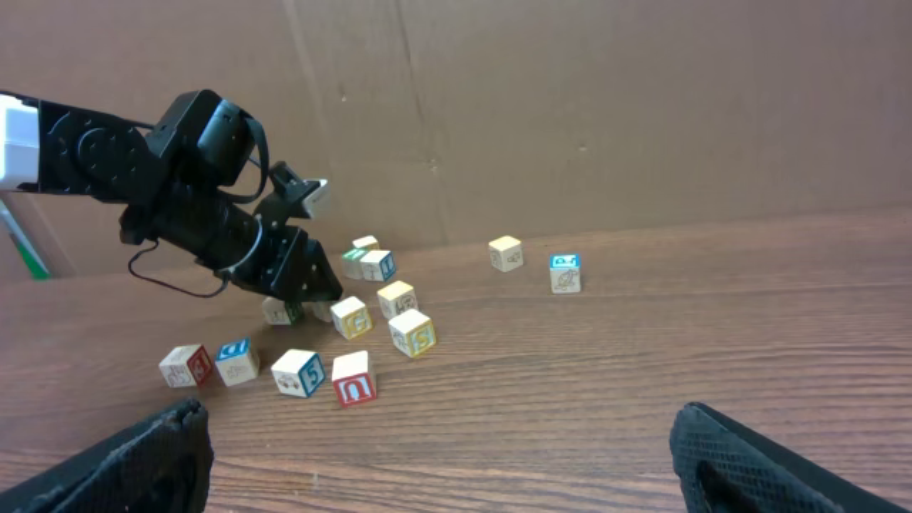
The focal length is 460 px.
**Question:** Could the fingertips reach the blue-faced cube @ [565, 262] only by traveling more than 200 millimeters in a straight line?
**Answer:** yes

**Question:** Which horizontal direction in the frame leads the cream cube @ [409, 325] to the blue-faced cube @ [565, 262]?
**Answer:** right

